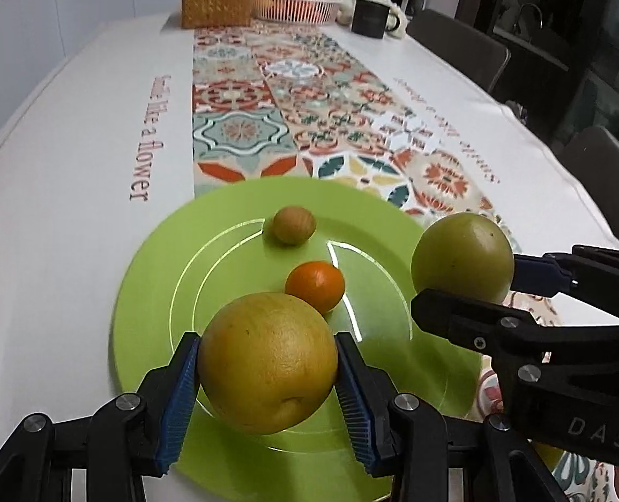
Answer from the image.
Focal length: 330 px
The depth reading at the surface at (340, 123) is 14.2 inches.
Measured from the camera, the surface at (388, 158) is 13.0 inches away.
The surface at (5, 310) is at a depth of 6.2 inches.
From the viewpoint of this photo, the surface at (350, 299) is 8.3 inches away.
